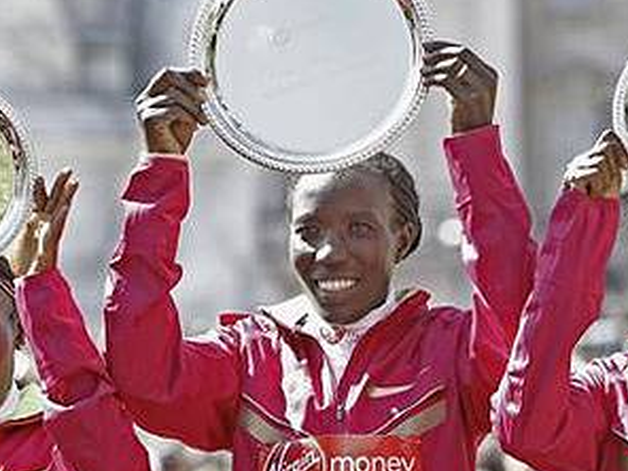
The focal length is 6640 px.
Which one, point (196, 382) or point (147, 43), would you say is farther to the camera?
point (147, 43)

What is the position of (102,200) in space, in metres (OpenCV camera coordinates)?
(-2.15, -0.36, 67.71)

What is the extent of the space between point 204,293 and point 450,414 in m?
59.9

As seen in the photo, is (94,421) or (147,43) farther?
(147,43)

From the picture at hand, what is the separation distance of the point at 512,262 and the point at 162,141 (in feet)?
2.11

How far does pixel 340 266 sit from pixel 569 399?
2.13 ft

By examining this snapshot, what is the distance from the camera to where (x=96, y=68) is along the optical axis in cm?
6928

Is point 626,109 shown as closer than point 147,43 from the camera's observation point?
Yes

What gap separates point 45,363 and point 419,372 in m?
0.72

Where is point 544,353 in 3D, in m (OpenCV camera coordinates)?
(0.38, 0.19, 10.98)

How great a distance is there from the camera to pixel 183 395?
11.5 m

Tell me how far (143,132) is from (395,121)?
487 millimetres

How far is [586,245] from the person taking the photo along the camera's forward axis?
36.4ft

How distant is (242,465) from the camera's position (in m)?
11.6

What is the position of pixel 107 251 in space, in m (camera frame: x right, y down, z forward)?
(-2.04, 0.16, 65.45)

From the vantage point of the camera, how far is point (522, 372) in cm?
1099

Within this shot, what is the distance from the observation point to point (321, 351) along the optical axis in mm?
11702

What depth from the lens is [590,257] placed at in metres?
11.1

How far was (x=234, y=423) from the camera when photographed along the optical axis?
38.6ft

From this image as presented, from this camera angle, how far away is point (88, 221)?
66.3 meters

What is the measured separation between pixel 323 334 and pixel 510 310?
0.42 metres
